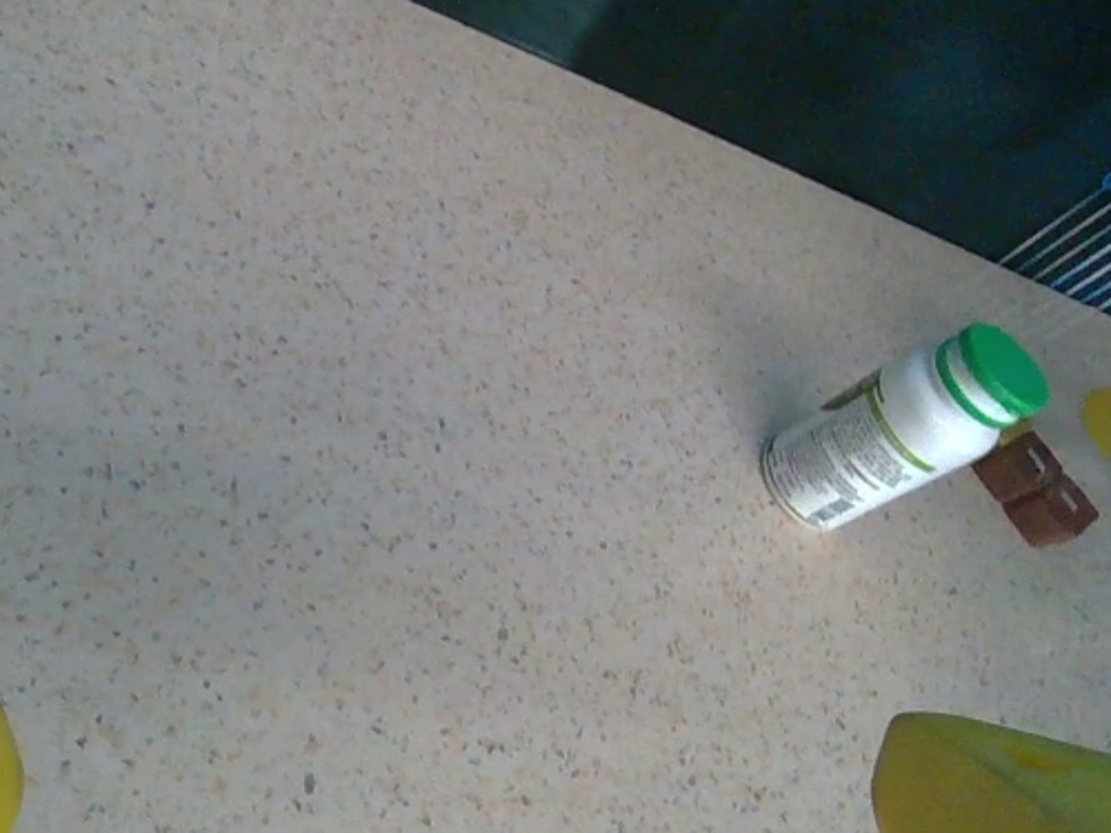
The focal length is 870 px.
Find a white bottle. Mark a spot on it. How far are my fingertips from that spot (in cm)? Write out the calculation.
Where the fingertips would meet: pixel (442, 756), depth ≈ 9.3 cm
White bottle: pixel (936, 407), depth ≈ 32.7 cm
Ahead = object depth - fingertip depth = 32.7 - 9.3 = 23.4 cm
Right of the fingertips ≈ 19.2 cm
Down from the fingertips ≈ -4.6 cm
Total distance = √(ahead² + right² + down²) = √(23.4² + 19.2² + (-4.6)²) = 30.6 cm
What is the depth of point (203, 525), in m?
0.276
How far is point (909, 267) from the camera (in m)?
0.563
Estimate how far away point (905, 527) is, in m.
0.427
